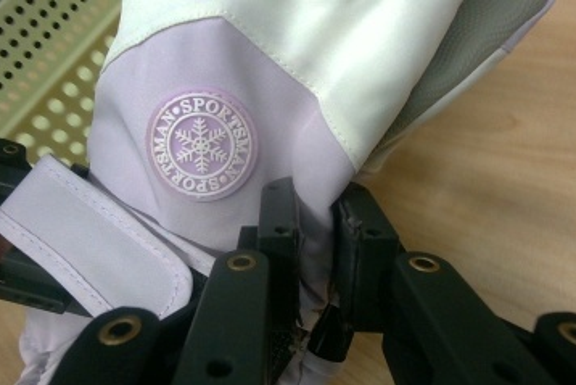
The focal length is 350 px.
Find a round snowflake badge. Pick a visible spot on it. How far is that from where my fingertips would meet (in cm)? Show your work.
Where the fingertips would meet: at (305, 213), depth ~ 11.2 cm
Round snowflake badge: at (201, 145), depth ~ 9.3 cm
Forward = object depth - fingertip depth = 9.3 - 11.2 = -1.9 cm
Right of the fingertips ~ -2.9 cm
Down from the fingertips ~ -1.9 cm
Straight-line distance = sqrt(forward**2 + right**2 + down**2) = sqrt((-1.9)**2 + (-2.9)**2 + (-1.9)**2) = 4.0 cm
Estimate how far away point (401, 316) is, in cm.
7.0
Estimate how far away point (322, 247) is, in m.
0.096
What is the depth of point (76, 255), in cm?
9.2
